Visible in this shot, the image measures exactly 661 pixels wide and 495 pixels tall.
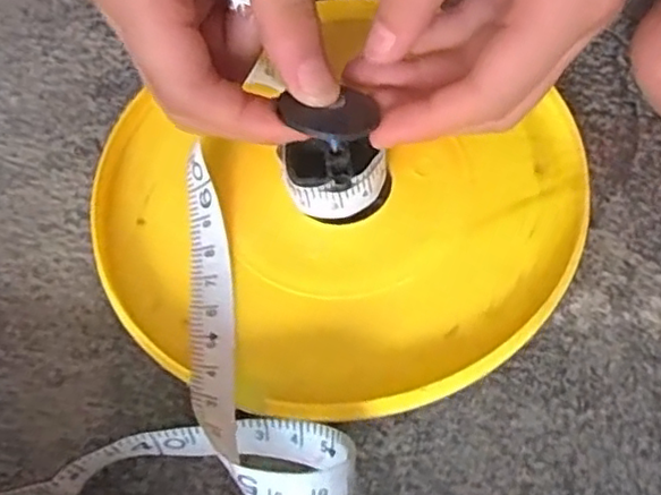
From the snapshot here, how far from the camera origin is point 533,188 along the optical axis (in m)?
0.216

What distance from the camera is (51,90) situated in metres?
0.269

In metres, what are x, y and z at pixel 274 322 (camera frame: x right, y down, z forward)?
(-0.016, 0.021, 0.203)

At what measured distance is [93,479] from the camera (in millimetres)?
194

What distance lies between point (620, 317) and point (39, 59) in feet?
0.751

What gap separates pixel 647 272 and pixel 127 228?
6.39 inches

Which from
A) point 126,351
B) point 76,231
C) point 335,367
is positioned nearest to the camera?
point 335,367

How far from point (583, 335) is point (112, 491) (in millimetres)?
138

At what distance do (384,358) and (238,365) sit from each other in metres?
0.040

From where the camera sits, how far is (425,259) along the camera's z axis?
20.9 centimetres

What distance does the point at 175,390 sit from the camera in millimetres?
204

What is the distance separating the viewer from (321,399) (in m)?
0.184

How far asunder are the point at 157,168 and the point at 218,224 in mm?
33

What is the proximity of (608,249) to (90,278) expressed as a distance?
0.533 ft

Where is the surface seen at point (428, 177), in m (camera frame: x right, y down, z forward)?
(0.031, -0.022, 0.222)

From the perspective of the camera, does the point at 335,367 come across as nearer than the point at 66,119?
Yes

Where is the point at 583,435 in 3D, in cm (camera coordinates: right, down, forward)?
(7.0, 5.2, 18.6)

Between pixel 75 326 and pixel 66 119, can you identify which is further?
pixel 66 119

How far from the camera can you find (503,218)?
213 mm

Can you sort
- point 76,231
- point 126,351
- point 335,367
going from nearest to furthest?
point 335,367 → point 126,351 → point 76,231

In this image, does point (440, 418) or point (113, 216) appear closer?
point (440, 418)

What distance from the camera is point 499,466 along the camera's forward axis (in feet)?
0.602

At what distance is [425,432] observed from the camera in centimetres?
19.1
